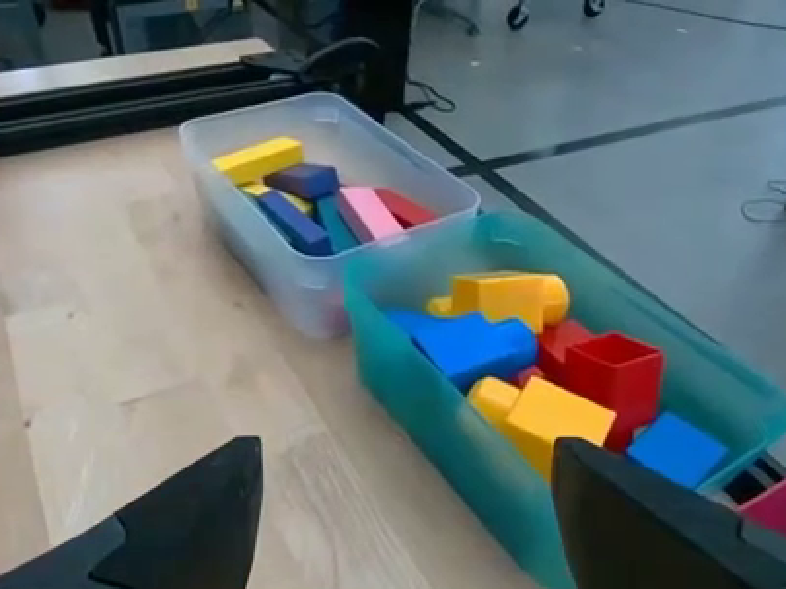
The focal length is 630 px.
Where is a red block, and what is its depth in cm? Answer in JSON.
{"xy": [613, 366], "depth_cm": 27.7}
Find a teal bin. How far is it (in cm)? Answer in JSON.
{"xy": [718, 395], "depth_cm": 29.0}
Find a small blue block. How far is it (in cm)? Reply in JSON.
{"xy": [676, 448], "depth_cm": 28.3}
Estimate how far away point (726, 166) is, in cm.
237.2
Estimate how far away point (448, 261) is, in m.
0.363
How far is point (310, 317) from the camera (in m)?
0.364
